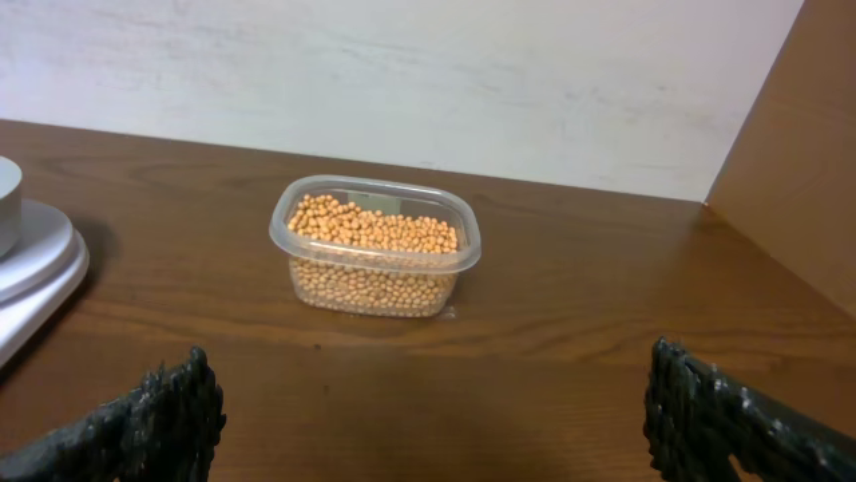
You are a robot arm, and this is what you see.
Operator: What's the approach-axis offset to the white scale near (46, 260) from the fingertips? Use cm.
Robot: Approximately 18.5 cm.
Operator: Do I correct left or right to get aligned with the white scale?
Robot: Left.
